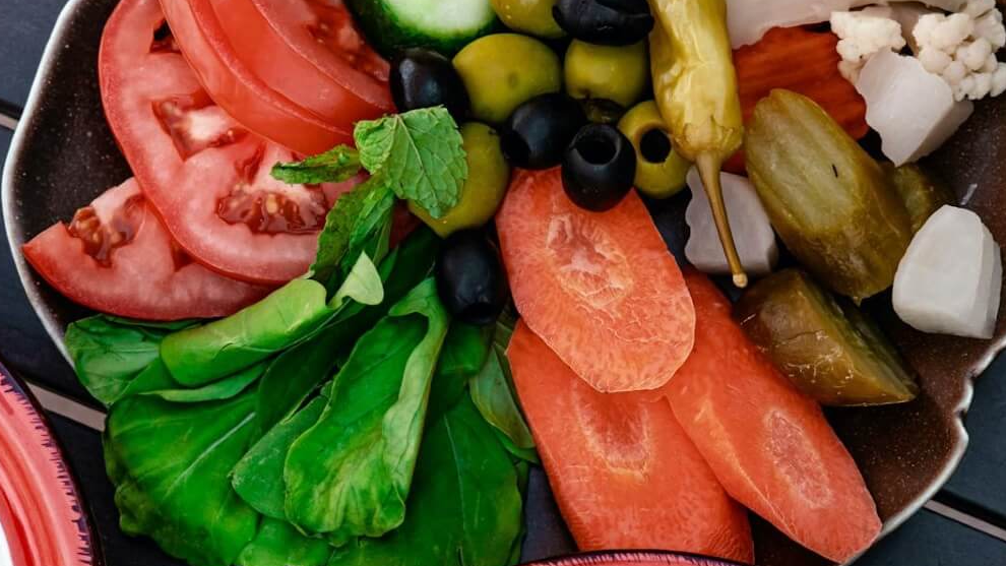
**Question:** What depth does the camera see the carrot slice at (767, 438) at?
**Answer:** Approx. 15.9 in.

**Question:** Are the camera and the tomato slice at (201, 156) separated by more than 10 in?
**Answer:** Yes.

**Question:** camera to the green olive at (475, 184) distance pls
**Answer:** Approx. 15.9 in.

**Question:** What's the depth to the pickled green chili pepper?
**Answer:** Approx. 15.3 in.

